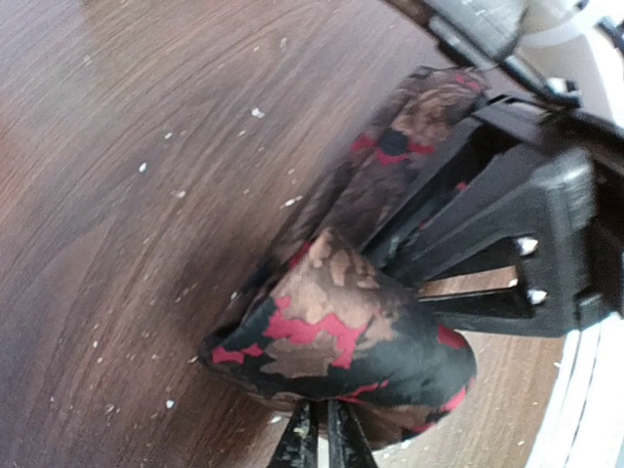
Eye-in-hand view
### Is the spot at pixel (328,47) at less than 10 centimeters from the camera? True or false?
False

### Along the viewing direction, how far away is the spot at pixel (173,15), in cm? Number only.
17.6

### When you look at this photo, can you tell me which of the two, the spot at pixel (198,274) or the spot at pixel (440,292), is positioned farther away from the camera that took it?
spot at pixel (440,292)

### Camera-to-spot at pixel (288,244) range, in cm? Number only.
14.6

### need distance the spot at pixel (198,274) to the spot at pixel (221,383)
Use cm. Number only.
4.8

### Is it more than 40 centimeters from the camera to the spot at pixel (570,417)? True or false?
False

